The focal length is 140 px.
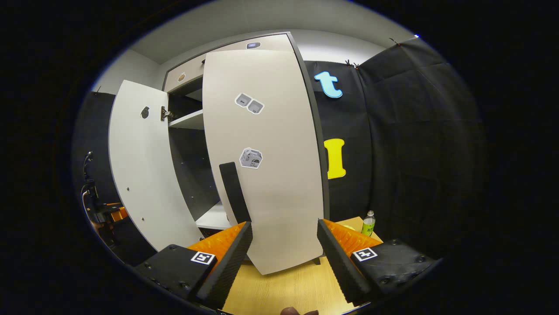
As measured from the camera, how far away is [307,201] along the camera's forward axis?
357 millimetres

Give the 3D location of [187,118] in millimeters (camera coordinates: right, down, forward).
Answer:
(-311, -160, 373)

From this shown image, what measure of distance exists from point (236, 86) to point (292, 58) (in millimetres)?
199

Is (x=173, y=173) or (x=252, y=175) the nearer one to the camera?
(x=252, y=175)

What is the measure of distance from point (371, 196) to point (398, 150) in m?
0.54

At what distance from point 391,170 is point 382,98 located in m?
0.61

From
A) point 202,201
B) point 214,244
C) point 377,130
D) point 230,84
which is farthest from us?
point 377,130

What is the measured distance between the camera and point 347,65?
0.89 meters

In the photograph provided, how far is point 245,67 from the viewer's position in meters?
0.28

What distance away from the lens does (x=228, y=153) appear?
30.3 cm

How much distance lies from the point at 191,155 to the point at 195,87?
13.01 inches

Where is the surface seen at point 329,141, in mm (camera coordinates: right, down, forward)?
(364, -165, 970)

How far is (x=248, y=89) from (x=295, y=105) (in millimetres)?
126

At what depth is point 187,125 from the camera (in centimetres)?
45.4

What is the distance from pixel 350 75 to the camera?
0.90 metres

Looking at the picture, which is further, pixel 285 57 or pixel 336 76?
pixel 336 76

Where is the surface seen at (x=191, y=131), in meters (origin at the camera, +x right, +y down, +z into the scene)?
(-0.409, -0.152, 0.539)

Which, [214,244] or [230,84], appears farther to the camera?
[230,84]

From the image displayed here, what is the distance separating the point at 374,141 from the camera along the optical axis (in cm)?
93.3

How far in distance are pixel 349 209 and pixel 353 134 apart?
713 mm

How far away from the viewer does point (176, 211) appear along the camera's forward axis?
35.6cm

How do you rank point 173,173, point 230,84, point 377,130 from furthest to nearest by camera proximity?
point 377,130
point 173,173
point 230,84

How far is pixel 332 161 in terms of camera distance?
3.248ft
